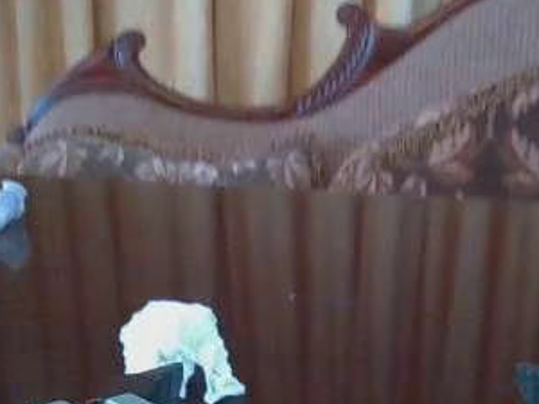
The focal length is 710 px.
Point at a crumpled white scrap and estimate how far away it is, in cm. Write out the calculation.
Pixel: (184, 347)
Endpoints: (123, 352), (229, 352)
Span in the image = 229 - 123 = 106 px
Actual span ≈ 4.4 cm
Depth = focal length * actual span / span in the image = 710 * 4.4 / 106 = 29.5 cm
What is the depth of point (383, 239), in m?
0.47
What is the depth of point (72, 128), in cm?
166.4
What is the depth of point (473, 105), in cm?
148.9
